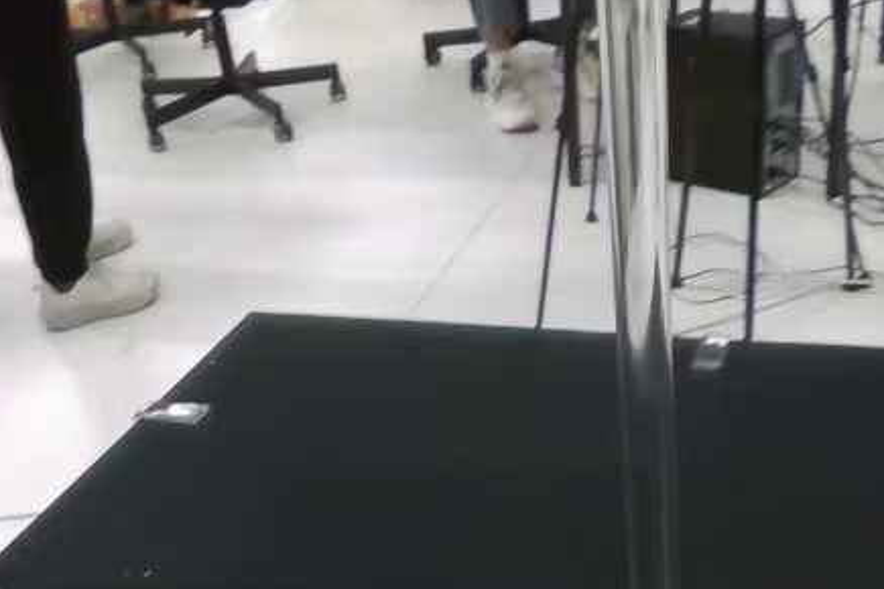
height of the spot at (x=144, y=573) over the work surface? It's 0.0 centimeters up.
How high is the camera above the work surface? The camera is at 38.9 centimeters.
